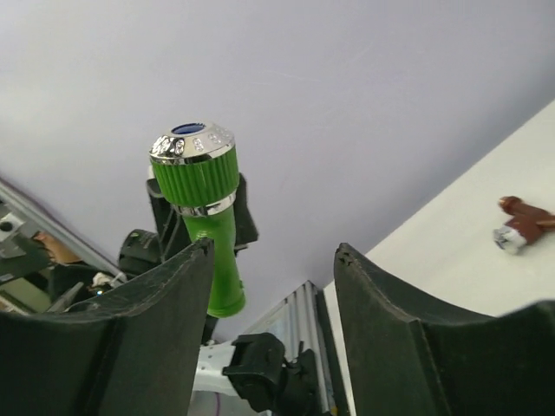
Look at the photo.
If this photo were flipped vertically, would the small brown plastic faucet at (531, 221) appear on the right or left side of the gripper?
A. left
B. right
B
Reading this image like a line of English text, which would you reach first, the small brown plastic faucet at (531, 221) or the green T-shaped plastic faucet at (193, 159)?
A. the green T-shaped plastic faucet
B. the small brown plastic faucet
A
Which wording, closer to or farther from, turns 'the small brown plastic faucet at (531, 221) is ___ the lens than the green T-shaped plastic faucet at (193, 159)' into an incorrect statement?
A. closer to
B. farther from
A
Suppose a radar at the camera lens pinged once. Would the echo off the green T-shaped plastic faucet at (193, 159) arrive after the echo off the small brown plastic faucet at (531, 221)?
A. no
B. yes
A
